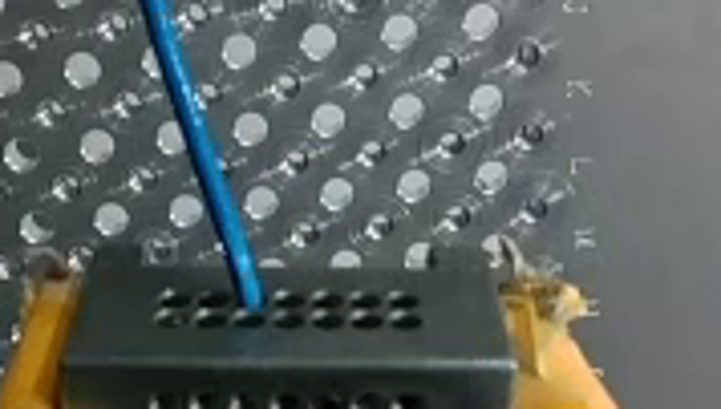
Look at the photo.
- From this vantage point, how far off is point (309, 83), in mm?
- 305 millimeters.
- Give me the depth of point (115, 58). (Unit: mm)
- 302 millimeters.
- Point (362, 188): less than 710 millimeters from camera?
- Yes.
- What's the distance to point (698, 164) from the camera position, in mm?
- 315 millimeters.
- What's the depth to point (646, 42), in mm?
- 304 millimeters.
